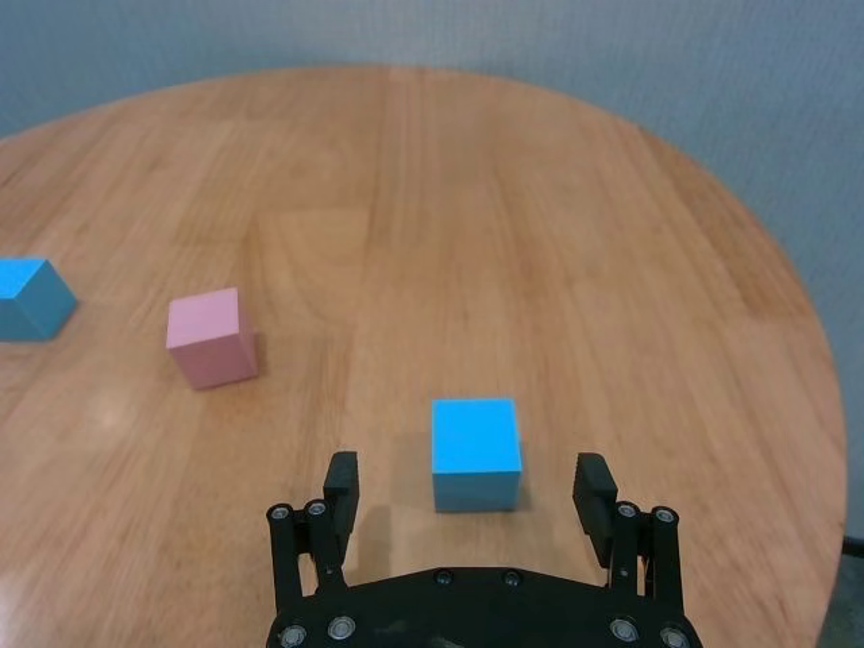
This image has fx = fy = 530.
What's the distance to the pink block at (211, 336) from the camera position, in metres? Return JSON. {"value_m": 0.223}
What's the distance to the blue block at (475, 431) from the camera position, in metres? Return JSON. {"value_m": 0.186}
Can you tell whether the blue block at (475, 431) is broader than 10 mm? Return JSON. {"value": true}
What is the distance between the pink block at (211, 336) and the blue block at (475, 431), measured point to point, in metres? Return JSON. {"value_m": 0.119}
